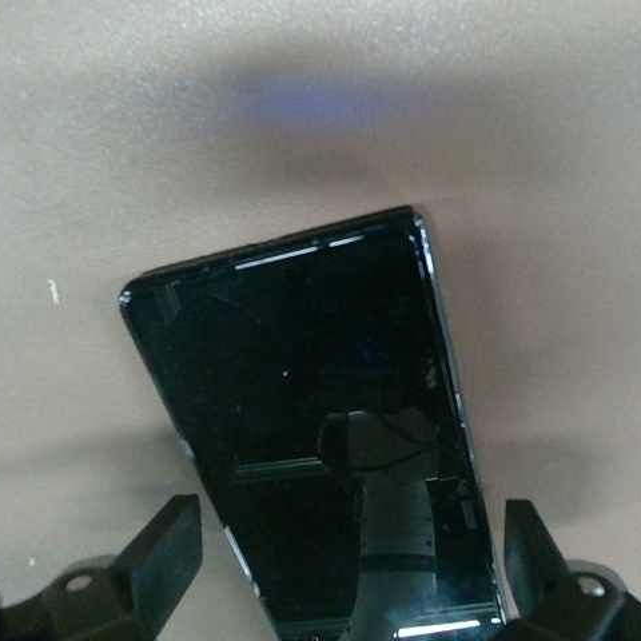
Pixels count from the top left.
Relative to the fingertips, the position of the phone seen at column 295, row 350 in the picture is higher.
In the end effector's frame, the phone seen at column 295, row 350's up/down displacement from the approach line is 58 mm up.
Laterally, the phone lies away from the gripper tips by 12 mm to the left.
